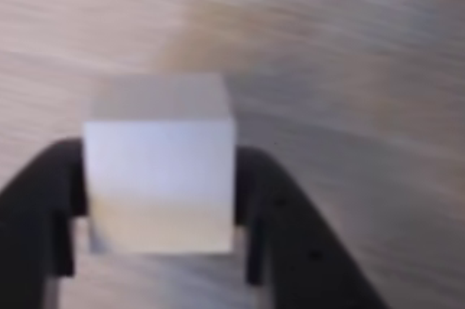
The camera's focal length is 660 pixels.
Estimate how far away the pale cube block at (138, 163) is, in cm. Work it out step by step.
True size ≈ 2.7 cm
Edges: (84, 163), (234, 163)
Size in pixels = 234 − 84 = 150 px
Depth = focal length × true size ÷ size in pixels = 660 × 2.7 ÷ 150 = 11.9 cm
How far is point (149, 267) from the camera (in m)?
0.20
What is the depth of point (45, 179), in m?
0.12
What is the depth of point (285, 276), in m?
0.09
